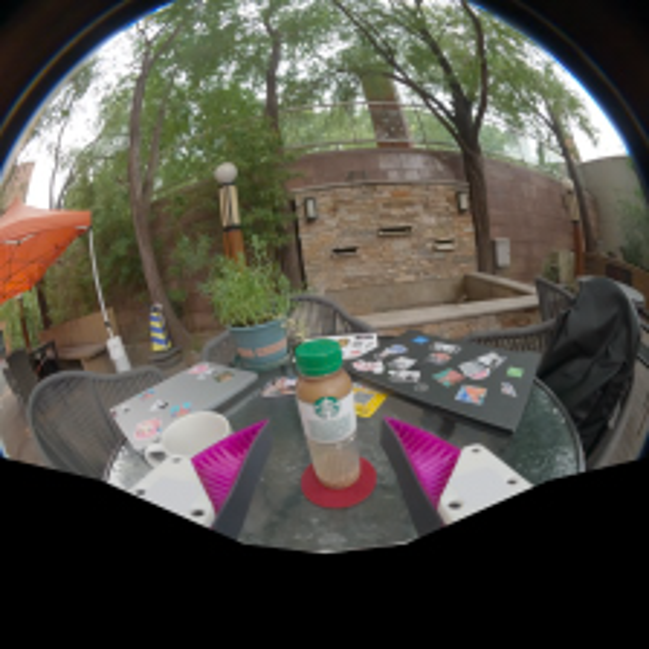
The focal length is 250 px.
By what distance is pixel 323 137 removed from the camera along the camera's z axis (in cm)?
294.7

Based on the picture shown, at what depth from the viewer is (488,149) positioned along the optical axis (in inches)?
112.36

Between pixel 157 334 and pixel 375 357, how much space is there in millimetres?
2969

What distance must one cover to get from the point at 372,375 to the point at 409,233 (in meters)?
3.37

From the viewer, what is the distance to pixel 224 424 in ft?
0.86

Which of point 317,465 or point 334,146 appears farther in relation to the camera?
point 334,146

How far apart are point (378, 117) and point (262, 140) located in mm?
1837

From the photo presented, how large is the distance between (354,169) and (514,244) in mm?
3083

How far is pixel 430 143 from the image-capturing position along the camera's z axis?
9.451 ft

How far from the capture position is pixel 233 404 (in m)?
0.46

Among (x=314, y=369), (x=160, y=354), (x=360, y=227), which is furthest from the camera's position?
(x=360, y=227)

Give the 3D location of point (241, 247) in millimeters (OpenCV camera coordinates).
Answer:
(-888, -811, 2554)

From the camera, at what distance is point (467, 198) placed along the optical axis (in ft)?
10.10

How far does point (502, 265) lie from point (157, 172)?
571.6 cm

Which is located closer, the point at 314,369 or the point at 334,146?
the point at 314,369

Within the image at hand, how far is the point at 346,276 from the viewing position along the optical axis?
3.55 metres

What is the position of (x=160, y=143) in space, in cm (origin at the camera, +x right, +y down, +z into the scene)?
(-248.0, -272.1, 241.2)

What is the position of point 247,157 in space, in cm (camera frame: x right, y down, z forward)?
(-92.9, -200.0, 249.2)

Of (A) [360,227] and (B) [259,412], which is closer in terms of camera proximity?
(B) [259,412]

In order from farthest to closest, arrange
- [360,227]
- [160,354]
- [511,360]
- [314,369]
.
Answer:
[360,227] > [160,354] > [511,360] > [314,369]

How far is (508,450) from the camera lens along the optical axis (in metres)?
0.23

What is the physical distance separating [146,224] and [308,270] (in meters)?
2.43

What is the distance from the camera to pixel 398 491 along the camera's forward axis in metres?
0.23
